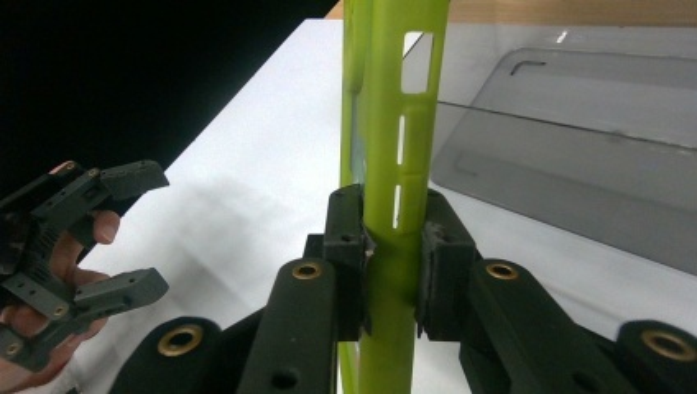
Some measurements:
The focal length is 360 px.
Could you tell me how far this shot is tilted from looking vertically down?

roughly 41°

